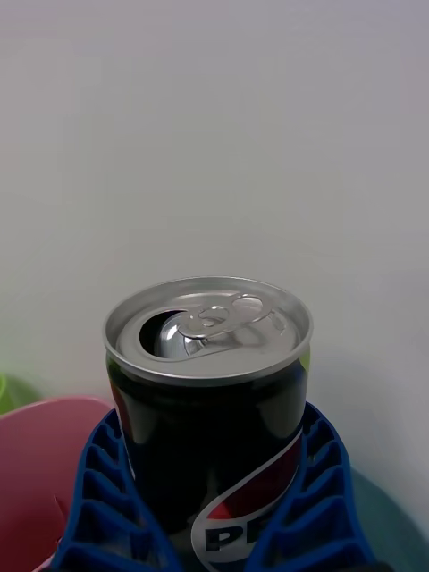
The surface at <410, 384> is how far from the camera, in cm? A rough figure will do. 18 centimetres
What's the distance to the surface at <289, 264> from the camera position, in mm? 184 millimetres
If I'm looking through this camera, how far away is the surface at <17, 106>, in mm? 226 millimetres
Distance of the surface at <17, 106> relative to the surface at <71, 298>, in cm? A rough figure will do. 14 centimetres
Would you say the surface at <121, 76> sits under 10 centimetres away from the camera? no
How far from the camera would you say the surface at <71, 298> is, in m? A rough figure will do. 0.27 metres
